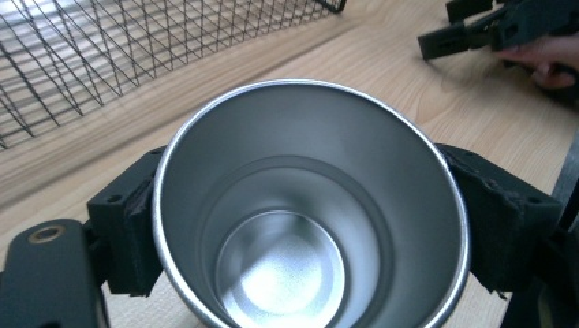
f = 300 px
How far away does point x=448, y=89 sit from the point where this was shot in inches?

Roughly 10.1 in from the viewpoint.

Please identify which of point x=505, y=130 and point x=41, y=103 is nearest the camera.

That would be point x=41, y=103.

Which is nearer to us in this shot, point x=374, y=17 or point x=317, y=45?

I'd say point x=317, y=45.

Depth of point x=73, y=183 from the viewer in inches?

6.3 in.

Tell me the distance from the viewpoint to point x=425, y=14. Measure in inches.

About 13.0 in.

